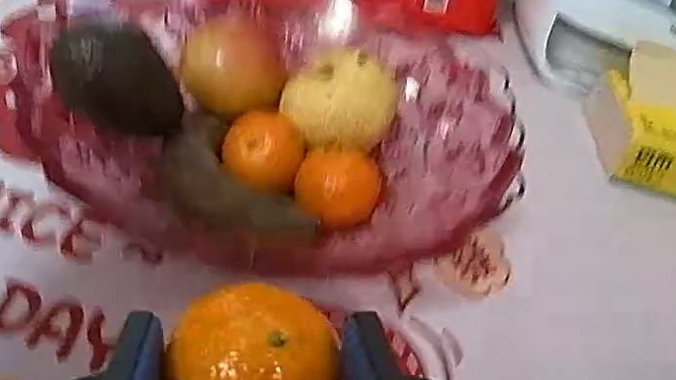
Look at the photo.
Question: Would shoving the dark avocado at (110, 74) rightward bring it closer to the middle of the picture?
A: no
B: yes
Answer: B

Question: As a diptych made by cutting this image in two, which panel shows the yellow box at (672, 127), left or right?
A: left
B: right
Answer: B

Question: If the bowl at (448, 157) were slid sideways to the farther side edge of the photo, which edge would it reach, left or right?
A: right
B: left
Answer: B

